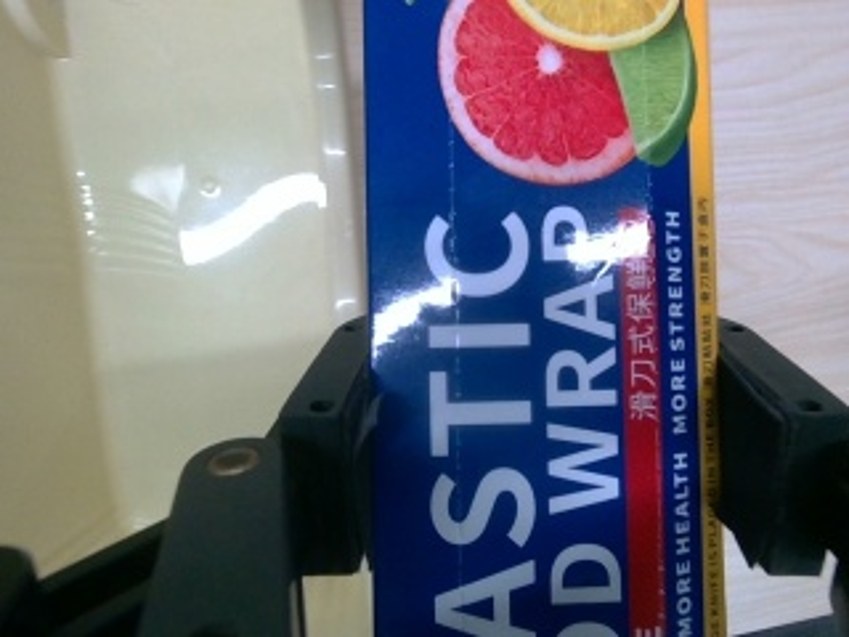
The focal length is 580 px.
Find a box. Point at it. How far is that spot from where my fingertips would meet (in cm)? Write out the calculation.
Where the fingertips would meet: at (529, 357), depth ≈ 11.4 cm
Box: at (539, 195), depth ≈ 8.4 cm
Forward = object depth - fingertip depth = 8.4 - 11.4 = -3.0 cm
Right of the fingertips ≈ -0.1 cm
Down from the fingertips ≈ -2.6 cm
Distance = √(forward² + right² + down²) = √((-3.0)² + (-0.1)² + (-2.6)²) = 4.0 cm
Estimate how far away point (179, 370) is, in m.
0.317
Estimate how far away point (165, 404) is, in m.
0.318
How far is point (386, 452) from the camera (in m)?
0.082
